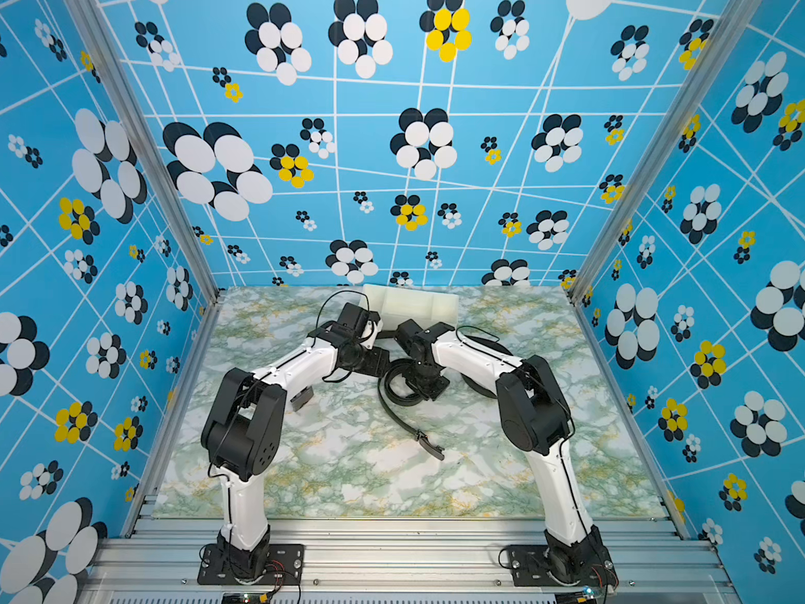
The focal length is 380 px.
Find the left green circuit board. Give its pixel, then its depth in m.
(231, 602), 0.732 m
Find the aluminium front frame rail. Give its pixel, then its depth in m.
(353, 570), 0.756 m
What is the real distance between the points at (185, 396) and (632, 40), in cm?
128.5
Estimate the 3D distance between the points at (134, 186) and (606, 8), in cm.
104.4
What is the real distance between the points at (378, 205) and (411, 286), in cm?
31.8
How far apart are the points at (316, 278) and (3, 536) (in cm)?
90.0
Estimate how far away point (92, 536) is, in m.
0.755
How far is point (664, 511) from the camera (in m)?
0.823
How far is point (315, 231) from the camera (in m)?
1.088
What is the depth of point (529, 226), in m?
1.080
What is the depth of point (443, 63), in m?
0.784
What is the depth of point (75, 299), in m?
0.715
